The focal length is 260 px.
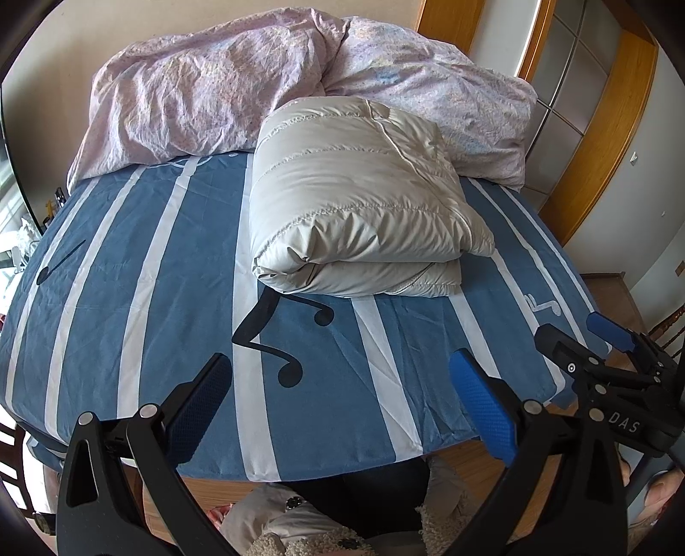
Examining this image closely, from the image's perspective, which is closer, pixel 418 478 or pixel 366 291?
pixel 366 291

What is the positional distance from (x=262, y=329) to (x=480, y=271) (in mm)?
325

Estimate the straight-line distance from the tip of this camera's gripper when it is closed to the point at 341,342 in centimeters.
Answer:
13.7

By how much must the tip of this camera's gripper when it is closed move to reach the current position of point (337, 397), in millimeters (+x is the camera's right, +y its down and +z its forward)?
(-4, 76, 98)

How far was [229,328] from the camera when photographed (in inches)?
9.84

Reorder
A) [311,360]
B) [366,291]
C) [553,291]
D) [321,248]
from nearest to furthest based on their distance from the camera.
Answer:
[321,248]
[311,360]
[366,291]
[553,291]

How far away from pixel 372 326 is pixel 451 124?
48.1 cm

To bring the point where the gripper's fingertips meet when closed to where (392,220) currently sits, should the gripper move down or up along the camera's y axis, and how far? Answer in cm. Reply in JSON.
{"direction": "up", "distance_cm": 8.4}

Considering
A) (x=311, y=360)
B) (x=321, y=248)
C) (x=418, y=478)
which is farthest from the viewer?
(x=418, y=478)

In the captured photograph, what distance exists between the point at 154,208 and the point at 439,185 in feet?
1.394

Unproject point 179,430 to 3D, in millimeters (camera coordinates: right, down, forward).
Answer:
(-51, 48, 62)

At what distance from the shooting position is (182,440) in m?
0.061

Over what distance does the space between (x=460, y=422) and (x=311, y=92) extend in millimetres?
598

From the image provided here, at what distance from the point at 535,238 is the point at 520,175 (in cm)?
25.3

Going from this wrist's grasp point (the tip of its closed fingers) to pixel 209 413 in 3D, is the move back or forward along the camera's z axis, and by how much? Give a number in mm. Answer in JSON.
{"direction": "back", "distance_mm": 47}

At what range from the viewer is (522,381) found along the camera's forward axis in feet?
0.863

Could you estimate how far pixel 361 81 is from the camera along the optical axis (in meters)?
0.454

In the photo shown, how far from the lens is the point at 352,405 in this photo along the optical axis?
0.739 feet

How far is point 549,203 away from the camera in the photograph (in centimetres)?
127.8

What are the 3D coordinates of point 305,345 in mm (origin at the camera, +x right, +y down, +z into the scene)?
(-37, 67, 256)

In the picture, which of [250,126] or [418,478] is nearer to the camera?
[418,478]

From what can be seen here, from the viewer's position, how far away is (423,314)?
11.96 inches

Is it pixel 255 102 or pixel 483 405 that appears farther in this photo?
pixel 255 102

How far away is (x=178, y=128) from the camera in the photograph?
1.237ft

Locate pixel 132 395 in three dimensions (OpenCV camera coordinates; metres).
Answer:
(-0.206, 0.116, 0.178)

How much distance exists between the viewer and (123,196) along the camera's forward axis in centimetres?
34.5

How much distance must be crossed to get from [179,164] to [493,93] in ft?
2.448
